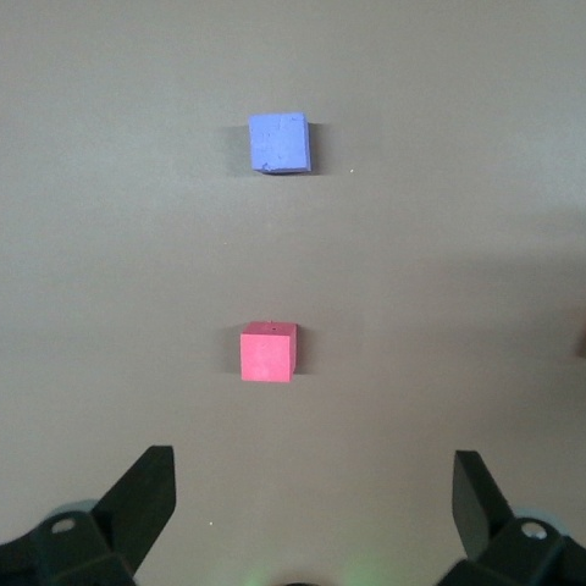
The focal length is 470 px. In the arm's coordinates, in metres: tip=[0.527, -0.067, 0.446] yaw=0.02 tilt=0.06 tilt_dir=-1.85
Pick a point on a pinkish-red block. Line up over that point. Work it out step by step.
Pinkish-red block: at (269, 352)
Spot straight below the gripper: (343, 293)
Error right in the image ≈ -0.089 m
Error up in the image ≈ -0.060 m
Image right, in the arm's axes = (cos(yaw), sin(yaw)) = (cos(0.02), sin(0.02)) = (1.000, 0.020)
Image up, in the arm's axes = (-sin(yaw), cos(yaw)) = (-0.020, 1.000)
Move = error right * image right + error up * image up = -0.089 * (1.000, 0.020) + (-0.060) * (-0.020, 1.000) = (-0.088, -0.062) m
New position = tip + move = (0.527, -0.067) + (-0.088, -0.062) = (0.439, -0.129) m
Distance to move = sqrt((-0.088)^2 + (-0.062)^2) = 0.108 m
Lined up already (within 0.02 m)? 0.108 >= 0.02, so no
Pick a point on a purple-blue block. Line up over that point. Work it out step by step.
Purple-blue block: at (280, 144)
Spot straight below the gripper: (343, 293)
Error right in the image ≈ -0.064 m
Error up in the image ≈ 0.177 m
Image right, in the arm's axes = (cos(yaw), sin(yaw)) = (cos(0.02), sin(0.02)) = (1.000, 0.020)
Image up, in the arm's axes = (-sin(yaw), cos(yaw)) = (-0.020, 1.000)
Move = error right * image right + error up * image up = -0.064 * (1.000, 0.020) + 0.177 * (-0.020, 1.000) = (-0.068, 0.176) m
New position = tip + move = (0.527, -0.067) + (-0.068, 0.176) = (0.459, 0.109) m
Distance to move = sqrt((-0.068)^2 + 0.176^2) = 0.189 m
Lined up already (within 0.02 m)? 0.189 >= 0.02, so no
